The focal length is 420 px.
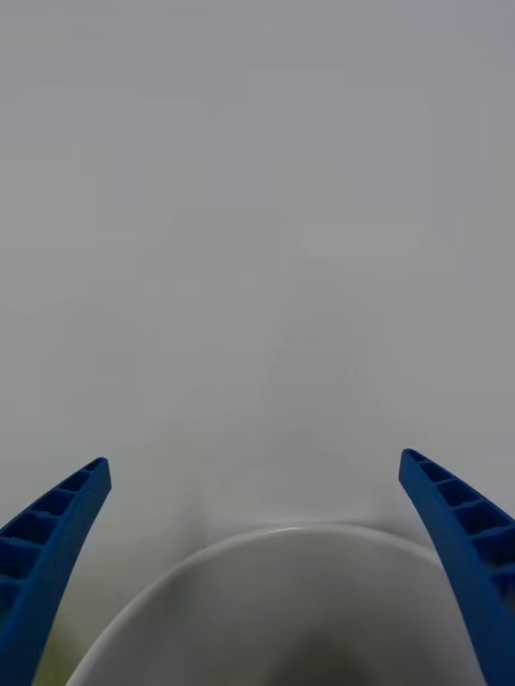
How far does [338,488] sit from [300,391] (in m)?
0.06

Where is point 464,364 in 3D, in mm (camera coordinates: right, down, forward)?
(98, 10, 198)

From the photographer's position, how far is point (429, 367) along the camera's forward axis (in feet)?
0.66

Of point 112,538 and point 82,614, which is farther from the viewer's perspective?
point 82,614

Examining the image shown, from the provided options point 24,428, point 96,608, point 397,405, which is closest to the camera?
point 397,405

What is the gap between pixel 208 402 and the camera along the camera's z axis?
0.21 metres

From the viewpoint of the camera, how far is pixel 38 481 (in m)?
0.23

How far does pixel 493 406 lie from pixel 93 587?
0.25 metres

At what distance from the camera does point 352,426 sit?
0.692 ft

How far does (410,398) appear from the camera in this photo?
20.4 cm

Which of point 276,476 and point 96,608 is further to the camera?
point 96,608

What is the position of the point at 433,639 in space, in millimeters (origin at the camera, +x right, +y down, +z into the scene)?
(86, 143, 201)

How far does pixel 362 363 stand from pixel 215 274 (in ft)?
0.27

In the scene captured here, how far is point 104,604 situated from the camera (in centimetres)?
25.3

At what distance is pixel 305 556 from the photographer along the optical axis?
0.22m

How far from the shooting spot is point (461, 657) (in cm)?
19.3

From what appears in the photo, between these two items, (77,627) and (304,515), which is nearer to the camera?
(304,515)

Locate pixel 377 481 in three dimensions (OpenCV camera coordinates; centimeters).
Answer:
(6.2, 7.1, 21.6)

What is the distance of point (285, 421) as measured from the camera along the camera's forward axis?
212 mm

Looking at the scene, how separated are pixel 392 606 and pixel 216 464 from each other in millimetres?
115

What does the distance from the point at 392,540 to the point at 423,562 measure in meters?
0.02

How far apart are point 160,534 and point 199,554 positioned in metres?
0.03

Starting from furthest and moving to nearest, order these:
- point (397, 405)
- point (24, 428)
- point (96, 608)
point (96, 608), point (24, 428), point (397, 405)
